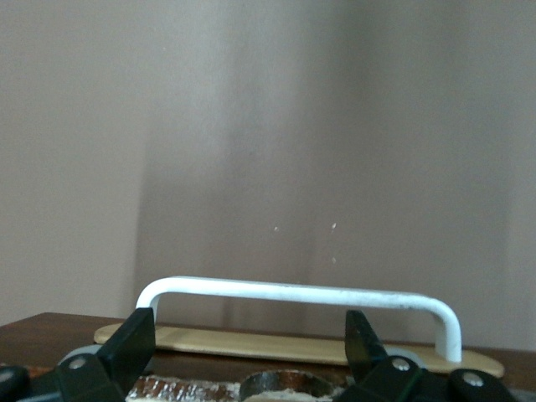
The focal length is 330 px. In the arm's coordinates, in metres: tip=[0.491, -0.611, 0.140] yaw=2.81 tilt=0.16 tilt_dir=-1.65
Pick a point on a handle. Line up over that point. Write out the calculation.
Handle: pixel (292, 291)
Spot straight below the gripper: (266, 278)
Gap right in the image ≈ 0.023 m
Gap up in the image ≈ 0.014 m, after correcting for the viewing angle (in raw pixels, the point is below the landing spot)
Image right, in the arm's axes = (cos(yaw), sin(yaw)) = (cos(2.81), sin(2.81)) = (-0.946, 0.326)
Image up, in the arm's axes = (-sin(yaw), cos(yaw)) = (-0.326, -0.946)
Move = gap right × image right + gap up × image up = 0.023 × (-0.946, 0.326) + 0.014 × (-0.326, -0.946) = (-0.026, -0.006) m
New position = tip + move = (0.491, -0.611) + (-0.026, -0.006) = (0.465, -0.617) m
Distance to move = √((-0.026)² + (-0.006)²) = 0.027 m
Lined up to begin with (within 0.02 m)? 0.027 ≥ 0.02, so no
